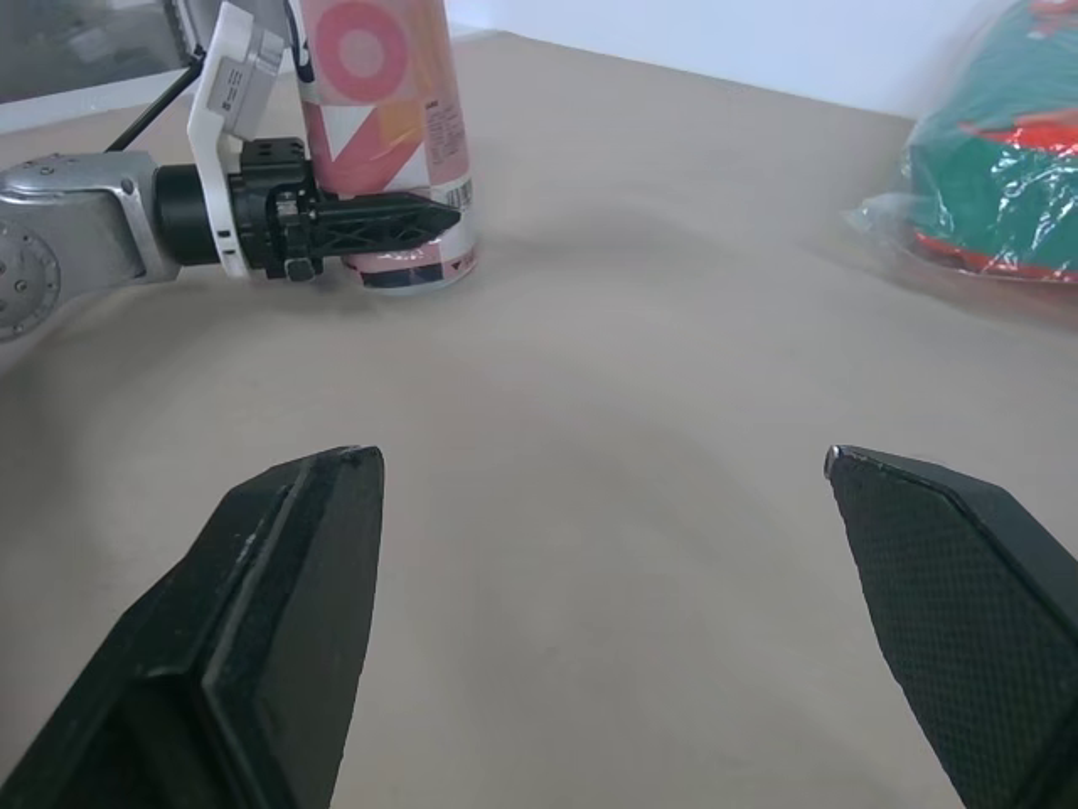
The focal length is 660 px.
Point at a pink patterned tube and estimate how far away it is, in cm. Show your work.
Position in the image: (379, 96)
Edges: (311, 153), (464, 127)
Apparent size = sqrt((464 - 311)^2 + (153 - 127)^2) = 155 px
Physical size: about 7.3 cm
Distance = focal length * physical size / apparent size = 660 * 7.3 / 155 = 31.1 cm
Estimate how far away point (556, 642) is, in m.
0.180
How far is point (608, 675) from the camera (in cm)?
17.1
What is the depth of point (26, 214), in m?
0.264
